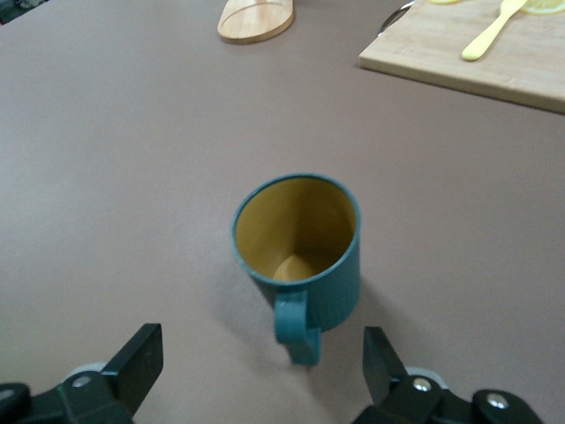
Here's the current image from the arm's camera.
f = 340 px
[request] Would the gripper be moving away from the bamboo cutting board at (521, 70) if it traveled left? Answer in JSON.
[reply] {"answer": true}
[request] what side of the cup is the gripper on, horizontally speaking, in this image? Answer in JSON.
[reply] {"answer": "left"}
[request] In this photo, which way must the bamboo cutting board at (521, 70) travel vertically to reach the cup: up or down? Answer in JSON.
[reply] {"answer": "down"}
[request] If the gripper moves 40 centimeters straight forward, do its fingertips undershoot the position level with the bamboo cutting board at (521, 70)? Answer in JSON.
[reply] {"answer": false}
